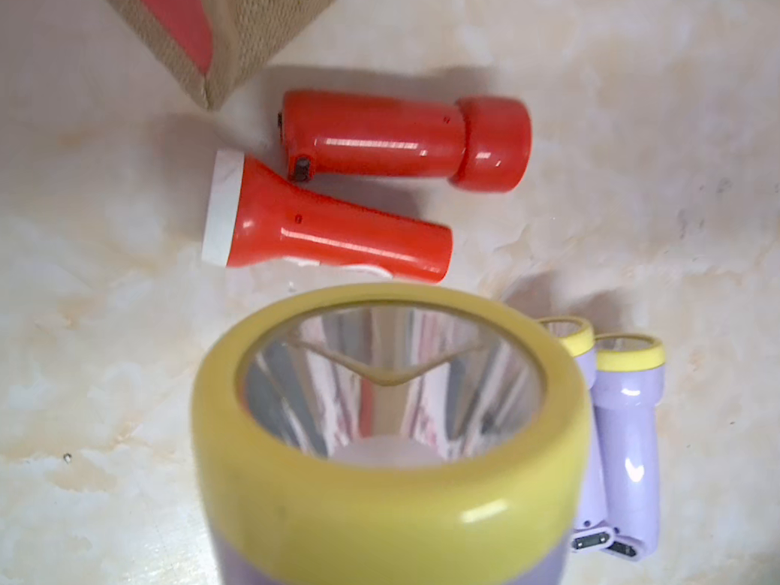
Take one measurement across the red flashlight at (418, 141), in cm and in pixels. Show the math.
True size ≈ 12.1 cm
Edge pixels: (281, 137), (531, 145)
Size in pixels = √((531 − 281)² + (145 − 137)²) = 250 px
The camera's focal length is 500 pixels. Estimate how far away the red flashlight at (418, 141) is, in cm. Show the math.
Depth = focal length × true size ÷ size in pixels = 500 × 12.1 ÷ 250 = 24.2 cm
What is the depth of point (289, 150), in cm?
22.9
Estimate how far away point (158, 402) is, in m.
0.245
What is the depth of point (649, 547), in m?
0.295
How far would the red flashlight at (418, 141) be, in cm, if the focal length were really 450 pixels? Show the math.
Depth = focal length × true size ÷ size in pixels = 450 × 12.1 ÷ 250 = 21.8 cm
